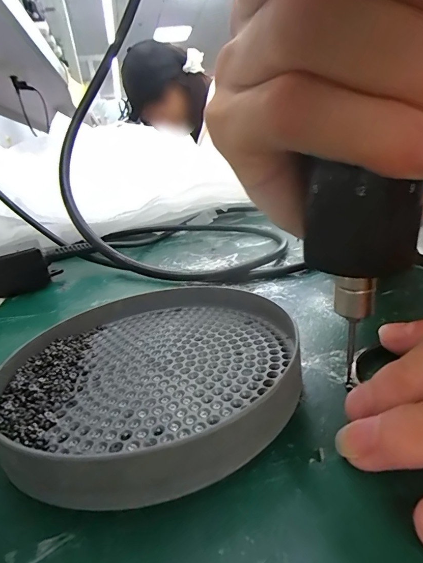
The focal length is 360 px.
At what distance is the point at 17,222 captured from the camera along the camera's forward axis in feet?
1.143

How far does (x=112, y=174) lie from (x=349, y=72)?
0.917 metres

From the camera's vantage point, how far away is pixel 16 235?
1.230 ft

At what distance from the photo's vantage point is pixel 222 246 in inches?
13.74

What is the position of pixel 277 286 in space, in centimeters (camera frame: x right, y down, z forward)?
(4.2, 0.3, 23.1)

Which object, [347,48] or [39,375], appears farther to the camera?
[39,375]

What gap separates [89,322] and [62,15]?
1757 millimetres

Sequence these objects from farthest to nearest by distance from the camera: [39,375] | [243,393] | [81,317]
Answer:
[81,317]
[39,375]
[243,393]

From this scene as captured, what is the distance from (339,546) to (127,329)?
0.130 m

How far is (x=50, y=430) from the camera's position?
120 mm

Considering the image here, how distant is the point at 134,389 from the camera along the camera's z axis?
13.5 centimetres

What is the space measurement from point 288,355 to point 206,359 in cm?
3.3

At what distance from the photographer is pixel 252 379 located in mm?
130

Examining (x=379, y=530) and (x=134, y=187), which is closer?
(x=379, y=530)

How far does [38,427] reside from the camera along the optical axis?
0.121 meters

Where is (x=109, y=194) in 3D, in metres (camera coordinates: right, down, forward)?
(-0.271, -0.232, 0.957)

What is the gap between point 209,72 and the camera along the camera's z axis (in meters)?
0.978

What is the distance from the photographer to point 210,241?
384 millimetres

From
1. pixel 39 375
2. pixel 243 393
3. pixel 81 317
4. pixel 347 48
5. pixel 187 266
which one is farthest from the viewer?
pixel 187 266

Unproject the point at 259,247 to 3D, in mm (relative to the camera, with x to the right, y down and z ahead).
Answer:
(44, -31, 327)

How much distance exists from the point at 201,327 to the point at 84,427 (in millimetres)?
70

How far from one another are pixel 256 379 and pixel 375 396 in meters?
0.041

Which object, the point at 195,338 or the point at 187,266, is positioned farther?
the point at 187,266
